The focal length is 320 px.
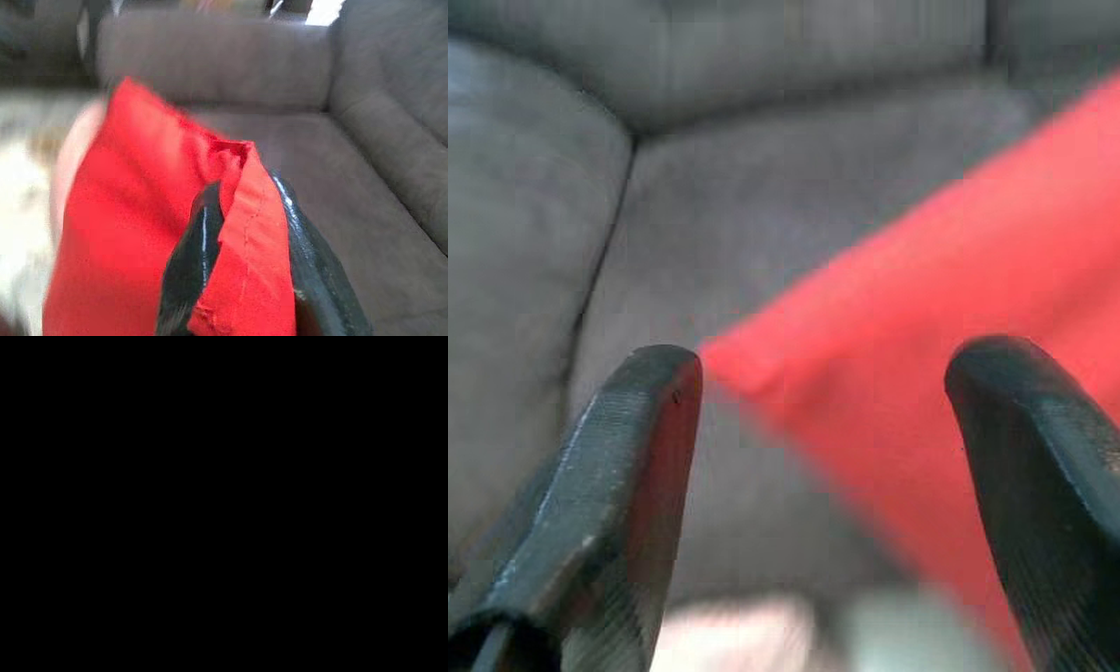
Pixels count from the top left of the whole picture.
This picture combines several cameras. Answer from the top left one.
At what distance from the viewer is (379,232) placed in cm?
53.2

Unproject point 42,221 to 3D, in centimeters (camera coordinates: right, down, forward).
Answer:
(-52.0, 15.3, 91.6)

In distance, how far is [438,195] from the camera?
54.4 cm

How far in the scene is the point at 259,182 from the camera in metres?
0.074

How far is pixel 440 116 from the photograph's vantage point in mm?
554

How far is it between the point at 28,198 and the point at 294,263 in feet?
3.555

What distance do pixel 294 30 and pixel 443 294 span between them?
63.1 cm

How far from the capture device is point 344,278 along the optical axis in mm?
65

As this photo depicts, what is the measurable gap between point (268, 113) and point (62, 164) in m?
0.498

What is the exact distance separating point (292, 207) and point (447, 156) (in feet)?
1.950

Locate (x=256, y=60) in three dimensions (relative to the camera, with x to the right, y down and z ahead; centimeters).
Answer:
(7.4, -25.1, 74.5)

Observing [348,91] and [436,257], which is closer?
[436,257]

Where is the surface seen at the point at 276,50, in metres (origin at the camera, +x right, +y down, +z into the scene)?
(0.125, -0.279, 0.761)

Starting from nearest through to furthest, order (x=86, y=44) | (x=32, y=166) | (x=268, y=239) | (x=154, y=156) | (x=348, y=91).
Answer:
1. (x=268, y=239)
2. (x=154, y=156)
3. (x=348, y=91)
4. (x=86, y=44)
5. (x=32, y=166)

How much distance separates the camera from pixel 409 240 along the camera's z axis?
1.767 feet

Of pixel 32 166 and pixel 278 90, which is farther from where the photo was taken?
pixel 32 166

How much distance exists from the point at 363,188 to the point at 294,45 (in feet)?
1.280

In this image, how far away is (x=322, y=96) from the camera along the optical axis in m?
0.787

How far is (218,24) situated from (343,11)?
1.022 ft

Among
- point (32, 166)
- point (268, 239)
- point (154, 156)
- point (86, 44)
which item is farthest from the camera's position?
point (32, 166)

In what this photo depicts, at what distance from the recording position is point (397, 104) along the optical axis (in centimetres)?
62.4

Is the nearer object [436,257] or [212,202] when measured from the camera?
[212,202]

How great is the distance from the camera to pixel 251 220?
0.065 metres
